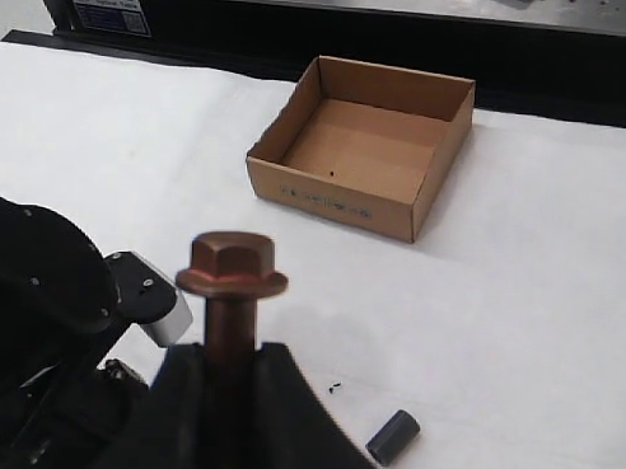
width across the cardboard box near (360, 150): 15.4 centimeters
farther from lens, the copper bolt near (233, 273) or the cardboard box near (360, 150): The cardboard box
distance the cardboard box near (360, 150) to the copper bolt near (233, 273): 49.1 centimeters
